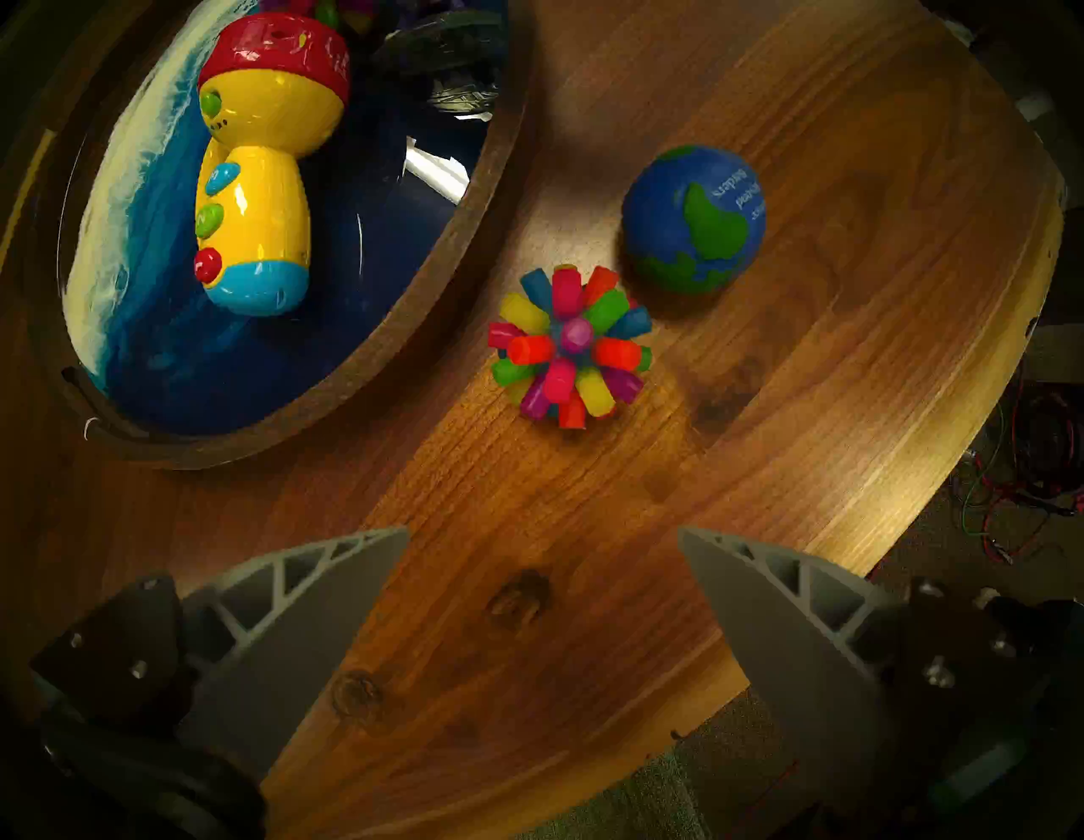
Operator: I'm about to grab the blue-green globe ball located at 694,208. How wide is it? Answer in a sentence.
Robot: It's about 2.3 inches across.
